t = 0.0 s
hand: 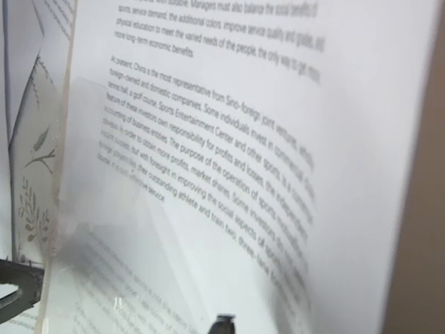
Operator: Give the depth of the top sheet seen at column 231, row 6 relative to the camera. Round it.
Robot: around 11 centimeters
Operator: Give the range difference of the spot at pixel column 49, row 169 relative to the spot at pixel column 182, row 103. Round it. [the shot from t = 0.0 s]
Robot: around 10 centimeters
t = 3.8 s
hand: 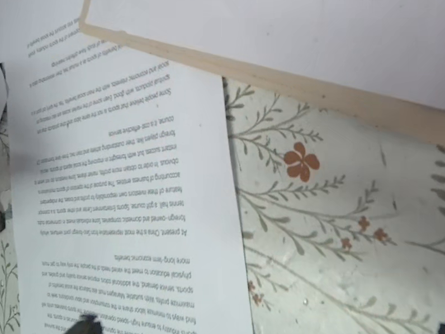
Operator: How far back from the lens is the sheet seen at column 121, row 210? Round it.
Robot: around 22 centimeters
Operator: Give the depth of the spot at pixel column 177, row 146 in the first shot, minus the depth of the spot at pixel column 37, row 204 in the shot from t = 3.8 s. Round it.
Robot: -14 centimeters
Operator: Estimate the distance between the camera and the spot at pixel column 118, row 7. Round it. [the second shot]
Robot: around 21 centimeters
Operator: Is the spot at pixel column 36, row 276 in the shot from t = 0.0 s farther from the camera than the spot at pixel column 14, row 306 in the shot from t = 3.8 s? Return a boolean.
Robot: false
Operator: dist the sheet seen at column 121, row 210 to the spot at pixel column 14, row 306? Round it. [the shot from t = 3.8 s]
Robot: around 16 centimeters
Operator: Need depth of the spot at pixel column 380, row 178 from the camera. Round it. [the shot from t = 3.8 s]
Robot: around 12 centimeters
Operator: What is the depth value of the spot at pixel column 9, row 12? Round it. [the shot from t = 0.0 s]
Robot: around 28 centimeters
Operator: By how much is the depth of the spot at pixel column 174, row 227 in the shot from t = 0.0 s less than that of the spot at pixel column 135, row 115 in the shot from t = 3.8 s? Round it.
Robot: 6 centimeters
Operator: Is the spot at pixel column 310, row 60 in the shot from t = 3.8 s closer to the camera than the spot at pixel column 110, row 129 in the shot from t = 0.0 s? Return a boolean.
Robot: true
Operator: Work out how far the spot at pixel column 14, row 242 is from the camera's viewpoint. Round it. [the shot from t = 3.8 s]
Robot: around 30 centimeters
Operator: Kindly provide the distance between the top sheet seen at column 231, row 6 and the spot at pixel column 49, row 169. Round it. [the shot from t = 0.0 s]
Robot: around 17 centimeters
